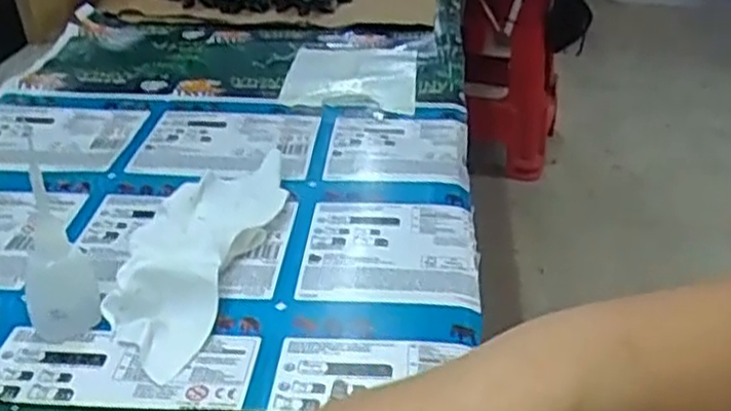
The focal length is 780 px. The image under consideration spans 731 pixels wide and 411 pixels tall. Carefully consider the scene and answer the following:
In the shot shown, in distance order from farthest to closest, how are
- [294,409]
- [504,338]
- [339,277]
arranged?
[339,277], [294,409], [504,338]

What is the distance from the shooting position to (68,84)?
0.710m

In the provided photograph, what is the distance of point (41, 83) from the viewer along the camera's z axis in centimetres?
70.9

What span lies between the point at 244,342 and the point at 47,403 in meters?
0.099

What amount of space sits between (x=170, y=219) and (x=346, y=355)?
16.1 cm

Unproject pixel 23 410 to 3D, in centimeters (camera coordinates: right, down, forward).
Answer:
(-16.3, 9.7, 36.9)

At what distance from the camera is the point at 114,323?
418 mm

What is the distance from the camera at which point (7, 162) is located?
58.2cm

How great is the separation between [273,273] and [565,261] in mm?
1433

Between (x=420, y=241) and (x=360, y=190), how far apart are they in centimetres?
7.8

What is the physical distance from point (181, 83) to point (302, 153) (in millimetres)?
187

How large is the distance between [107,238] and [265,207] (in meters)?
0.103

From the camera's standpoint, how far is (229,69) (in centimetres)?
75.1

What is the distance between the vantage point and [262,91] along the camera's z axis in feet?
2.311

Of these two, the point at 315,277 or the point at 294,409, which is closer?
the point at 294,409

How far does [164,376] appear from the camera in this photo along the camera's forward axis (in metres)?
0.386

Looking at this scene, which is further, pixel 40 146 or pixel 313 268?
pixel 40 146

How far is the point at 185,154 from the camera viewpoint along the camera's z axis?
594mm

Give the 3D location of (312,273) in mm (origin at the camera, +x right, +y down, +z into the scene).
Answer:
(-31, 41, 462)

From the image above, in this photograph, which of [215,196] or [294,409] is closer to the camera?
[294,409]

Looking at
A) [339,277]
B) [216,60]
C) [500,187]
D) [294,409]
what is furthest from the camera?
[500,187]

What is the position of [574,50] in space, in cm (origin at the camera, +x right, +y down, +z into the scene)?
(57.7, -42.7, 214.4)

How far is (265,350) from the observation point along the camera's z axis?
404 mm
